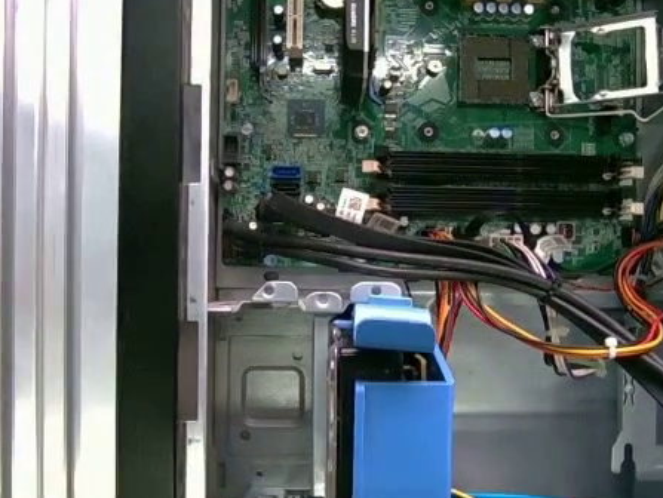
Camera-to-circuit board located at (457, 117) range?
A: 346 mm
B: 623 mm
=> A
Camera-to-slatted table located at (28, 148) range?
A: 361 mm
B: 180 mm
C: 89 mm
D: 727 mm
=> A
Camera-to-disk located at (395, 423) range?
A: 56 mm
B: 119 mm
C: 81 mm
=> B
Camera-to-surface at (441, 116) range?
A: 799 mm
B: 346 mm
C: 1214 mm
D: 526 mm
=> B
